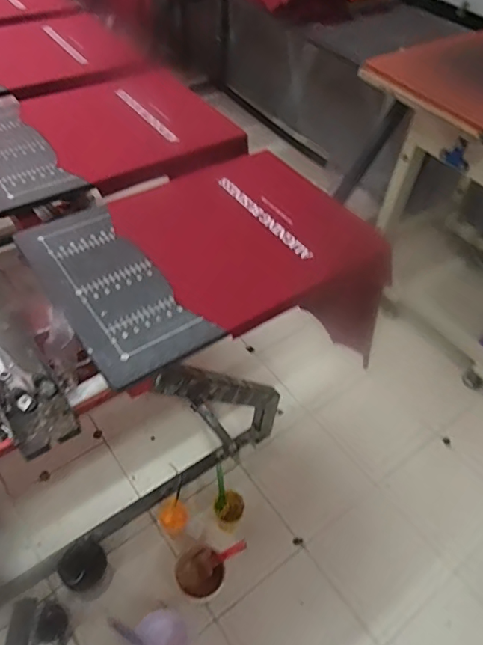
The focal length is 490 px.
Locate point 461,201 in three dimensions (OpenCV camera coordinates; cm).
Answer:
(87.3, -47.9, 192.4)

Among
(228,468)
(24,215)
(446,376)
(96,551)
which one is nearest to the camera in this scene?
(24,215)

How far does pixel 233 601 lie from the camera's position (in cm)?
121.3

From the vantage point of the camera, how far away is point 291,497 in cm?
140.7

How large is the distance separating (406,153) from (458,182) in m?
0.534

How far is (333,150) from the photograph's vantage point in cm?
247.5

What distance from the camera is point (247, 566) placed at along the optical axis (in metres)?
1.272

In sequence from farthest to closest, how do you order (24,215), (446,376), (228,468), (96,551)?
(446,376) → (228,468) → (96,551) → (24,215)

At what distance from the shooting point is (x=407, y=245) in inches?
83.60

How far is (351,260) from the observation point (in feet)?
3.111

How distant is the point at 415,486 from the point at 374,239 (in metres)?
0.865

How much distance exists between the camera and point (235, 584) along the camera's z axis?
1.239 metres

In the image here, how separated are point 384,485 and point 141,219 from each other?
41.02 inches

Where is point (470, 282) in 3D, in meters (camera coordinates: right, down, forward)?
(0.931, -0.163, 1.971)

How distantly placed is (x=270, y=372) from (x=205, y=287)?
2.441 ft

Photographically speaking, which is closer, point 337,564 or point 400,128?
point 337,564

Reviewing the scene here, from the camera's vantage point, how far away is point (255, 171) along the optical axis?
1.057 meters

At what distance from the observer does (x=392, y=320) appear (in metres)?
1.815

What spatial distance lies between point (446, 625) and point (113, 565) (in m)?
0.845

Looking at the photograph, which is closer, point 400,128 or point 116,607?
point 116,607

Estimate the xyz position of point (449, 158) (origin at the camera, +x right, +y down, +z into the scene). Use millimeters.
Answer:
(600, -473, 1397)

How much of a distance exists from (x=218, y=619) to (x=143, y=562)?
23.6 centimetres
